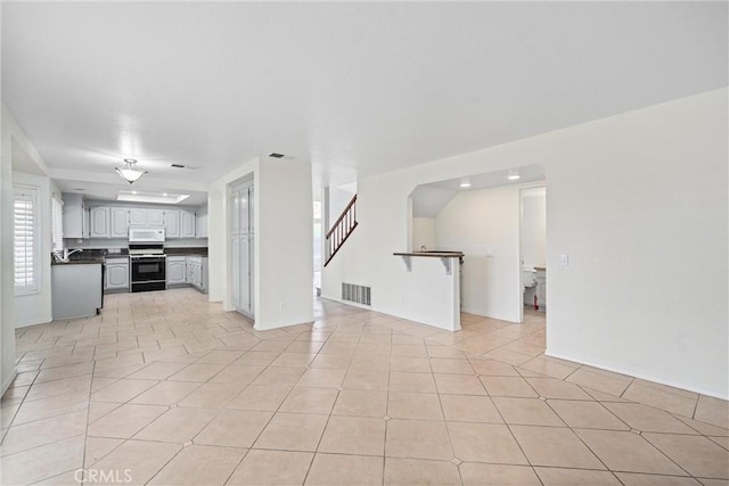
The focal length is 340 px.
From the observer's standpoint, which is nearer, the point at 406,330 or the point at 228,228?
the point at 406,330

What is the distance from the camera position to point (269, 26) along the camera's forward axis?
183 cm

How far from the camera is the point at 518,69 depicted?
2299 mm

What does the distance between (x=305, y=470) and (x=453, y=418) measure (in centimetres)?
109

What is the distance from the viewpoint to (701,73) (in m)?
2.39

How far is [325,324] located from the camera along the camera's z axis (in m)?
4.98

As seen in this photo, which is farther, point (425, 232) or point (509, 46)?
point (425, 232)

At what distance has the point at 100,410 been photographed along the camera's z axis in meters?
2.49

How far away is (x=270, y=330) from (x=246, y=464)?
284 cm

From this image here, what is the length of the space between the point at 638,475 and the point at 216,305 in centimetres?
640

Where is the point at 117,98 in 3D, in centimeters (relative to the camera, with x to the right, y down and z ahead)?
(-199, -117, 271)

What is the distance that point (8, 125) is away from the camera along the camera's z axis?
2.95 m

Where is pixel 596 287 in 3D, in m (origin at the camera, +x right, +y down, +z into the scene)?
(2.26, 0.43, 3.27)

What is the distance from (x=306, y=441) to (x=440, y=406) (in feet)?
3.37

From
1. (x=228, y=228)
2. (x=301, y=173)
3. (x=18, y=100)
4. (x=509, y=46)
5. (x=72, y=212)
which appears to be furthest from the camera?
(x=72, y=212)

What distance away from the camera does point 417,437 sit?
7.05ft

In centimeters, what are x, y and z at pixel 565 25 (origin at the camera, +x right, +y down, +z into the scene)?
(109, -118, 183)

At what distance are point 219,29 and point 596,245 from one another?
11.7 ft

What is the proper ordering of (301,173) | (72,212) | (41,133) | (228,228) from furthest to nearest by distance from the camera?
(72,212)
(228,228)
(301,173)
(41,133)

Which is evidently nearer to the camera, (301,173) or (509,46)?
(509,46)

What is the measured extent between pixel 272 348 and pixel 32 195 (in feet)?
14.6

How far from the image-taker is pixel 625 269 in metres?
3.09

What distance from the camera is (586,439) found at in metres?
2.12
